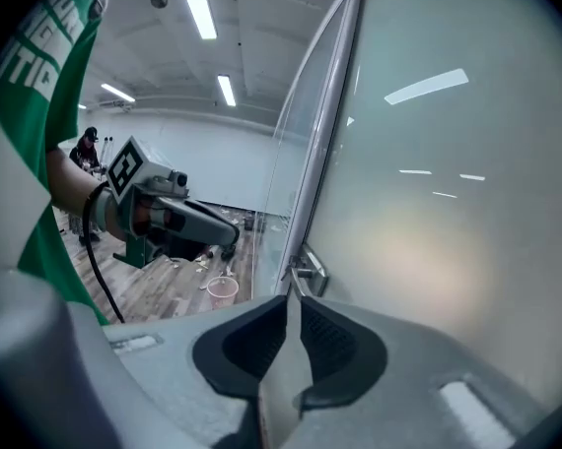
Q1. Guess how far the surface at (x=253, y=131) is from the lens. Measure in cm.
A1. 423.2 centimeters or so.

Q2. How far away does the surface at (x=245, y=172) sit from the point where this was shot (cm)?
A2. I'd say 451.7 centimeters.

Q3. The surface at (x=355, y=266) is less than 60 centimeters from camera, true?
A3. yes

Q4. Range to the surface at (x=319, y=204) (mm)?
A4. Its depth is about 397 millimeters.

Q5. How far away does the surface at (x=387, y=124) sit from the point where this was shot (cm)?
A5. Around 18.7 centimeters.

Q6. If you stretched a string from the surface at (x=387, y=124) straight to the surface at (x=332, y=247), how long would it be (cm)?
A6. Close to 26.7 centimeters.

